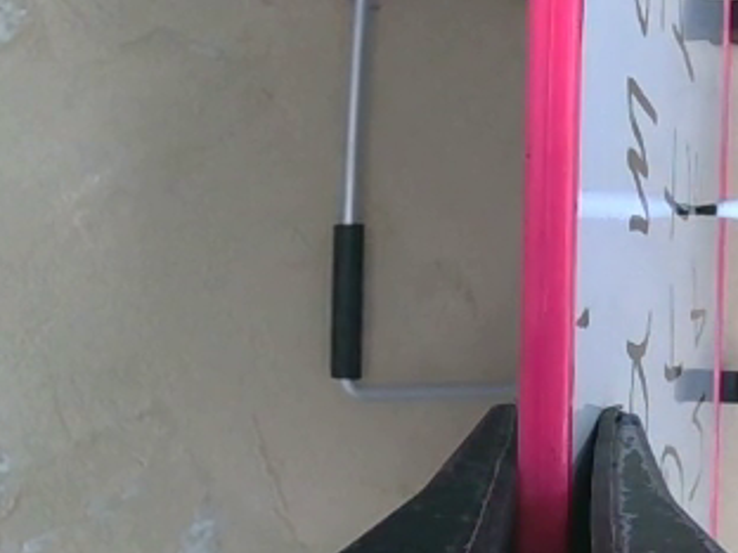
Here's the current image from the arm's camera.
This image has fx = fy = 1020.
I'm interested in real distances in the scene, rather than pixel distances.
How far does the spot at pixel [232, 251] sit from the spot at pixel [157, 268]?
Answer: Approx. 0.9 inches.
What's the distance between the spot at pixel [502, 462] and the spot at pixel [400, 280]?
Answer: Approx. 9.9 inches.
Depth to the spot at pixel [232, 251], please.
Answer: Approx. 13.9 inches.
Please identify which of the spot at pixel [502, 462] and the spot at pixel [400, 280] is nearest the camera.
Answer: The spot at pixel [502, 462].
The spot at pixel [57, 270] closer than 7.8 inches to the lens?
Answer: Nope.
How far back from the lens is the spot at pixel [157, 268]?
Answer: Approx. 13.6 inches.
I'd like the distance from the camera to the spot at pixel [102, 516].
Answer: Approx. 13.6 inches.
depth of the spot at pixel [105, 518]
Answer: Approx. 13.5 inches.
